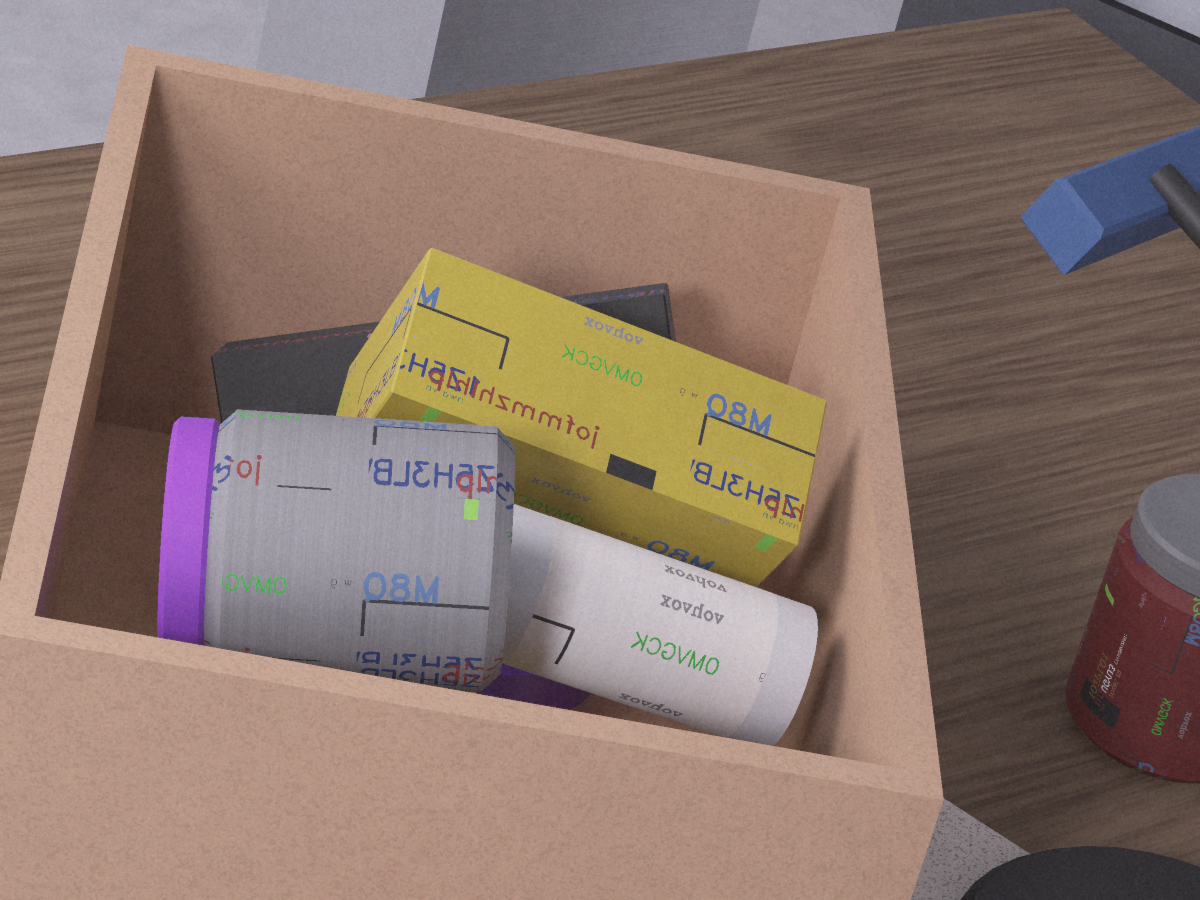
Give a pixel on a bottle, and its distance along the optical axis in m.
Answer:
(654, 631), 1.304 m

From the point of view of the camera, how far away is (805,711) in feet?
4.567

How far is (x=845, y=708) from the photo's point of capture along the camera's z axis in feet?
4.321

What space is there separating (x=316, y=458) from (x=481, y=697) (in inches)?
3.73

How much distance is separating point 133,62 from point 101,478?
173mm

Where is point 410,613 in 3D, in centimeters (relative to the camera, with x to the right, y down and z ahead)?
(-6.0, 5.2, 120.9)

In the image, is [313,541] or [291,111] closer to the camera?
[313,541]

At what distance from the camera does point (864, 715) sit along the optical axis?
128.2cm

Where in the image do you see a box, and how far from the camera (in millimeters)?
[599,416], 1341 millimeters

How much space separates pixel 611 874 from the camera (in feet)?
3.978

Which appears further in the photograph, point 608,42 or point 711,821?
point 608,42

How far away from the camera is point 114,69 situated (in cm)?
330.6

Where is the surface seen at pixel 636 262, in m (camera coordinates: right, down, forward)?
(0.015, -0.075, 1.538)

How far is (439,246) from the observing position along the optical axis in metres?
1.535

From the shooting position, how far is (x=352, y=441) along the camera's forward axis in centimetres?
122.2

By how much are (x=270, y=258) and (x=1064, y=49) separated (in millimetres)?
700

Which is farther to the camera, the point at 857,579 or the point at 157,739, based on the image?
the point at 857,579

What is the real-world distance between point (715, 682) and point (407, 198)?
30.1 cm

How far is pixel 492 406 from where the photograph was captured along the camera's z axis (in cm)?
132.7
